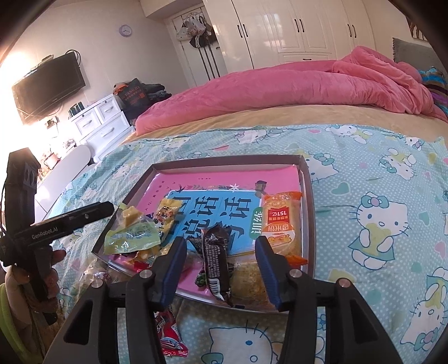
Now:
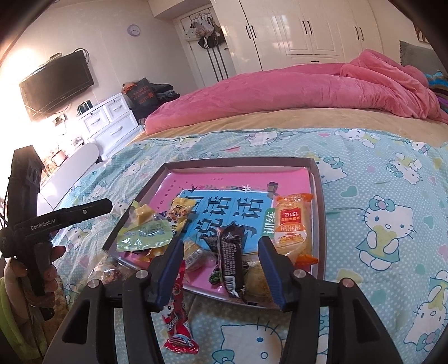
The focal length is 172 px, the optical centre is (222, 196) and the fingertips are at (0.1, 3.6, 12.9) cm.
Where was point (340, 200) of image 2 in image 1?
[331, 197]
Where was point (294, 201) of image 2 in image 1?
[282, 200]
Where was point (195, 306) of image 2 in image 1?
[183, 308]
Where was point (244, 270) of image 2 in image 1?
[230, 272]
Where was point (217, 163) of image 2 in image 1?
[205, 162]
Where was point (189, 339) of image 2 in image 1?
[177, 342]
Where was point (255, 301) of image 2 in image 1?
[242, 304]
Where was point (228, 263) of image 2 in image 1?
[212, 266]
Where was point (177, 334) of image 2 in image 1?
[165, 337]
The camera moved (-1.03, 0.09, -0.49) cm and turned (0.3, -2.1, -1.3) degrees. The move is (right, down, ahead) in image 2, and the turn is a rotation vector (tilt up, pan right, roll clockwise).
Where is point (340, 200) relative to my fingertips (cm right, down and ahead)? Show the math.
Same point in image 1: (331, 197)
Lens distortion: too large to triangulate
Estimated depth ≈ 20.9 cm
Right of the camera ≈ 17.3 cm
Down from the camera ≈ 0.6 cm
Offset = (right, down, depth) - fingertips = (17.3, 0.6, 20.9) - (0.1, 3.6, 12.9) = (17.2, -3.0, 8.0) cm
Between the fingers? no
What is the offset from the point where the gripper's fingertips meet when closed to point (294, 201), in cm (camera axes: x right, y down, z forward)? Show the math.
Same point in image 1: (282, 200)
Lens distortion: small
Without the rotation = (282, 200) rotated by (-0.3, 2.1, 1.3) degrees = (289, 202)
Shift in x = 289 - 294 = -5 px, too small to triangulate
Estimated depth ≈ 20.3 cm
Right of the camera ≈ 9.1 cm
Down from the camera ≈ 0.7 cm
Offset = (right, down, depth) - fingertips = (9.1, 0.7, 20.3) - (0.1, 3.6, 12.9) = (9.0, -2.9, 7.4) cm
Between the fingers? no
